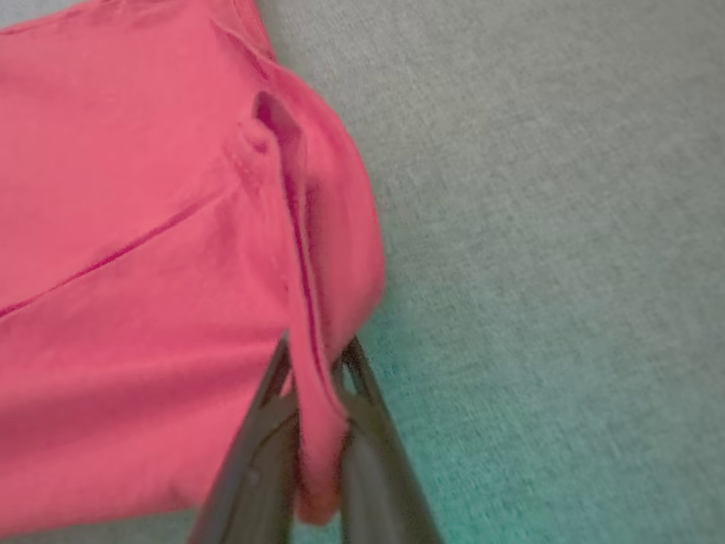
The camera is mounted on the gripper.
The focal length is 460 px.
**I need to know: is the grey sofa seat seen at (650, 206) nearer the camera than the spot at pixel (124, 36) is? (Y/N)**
Y.

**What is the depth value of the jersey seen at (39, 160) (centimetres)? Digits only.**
16.6

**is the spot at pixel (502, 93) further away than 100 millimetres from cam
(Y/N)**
Y.

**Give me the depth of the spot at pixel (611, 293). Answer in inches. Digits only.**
5.2

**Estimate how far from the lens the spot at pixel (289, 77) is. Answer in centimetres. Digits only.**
15.6

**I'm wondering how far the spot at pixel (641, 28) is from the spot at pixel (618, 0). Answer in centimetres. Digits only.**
1.8

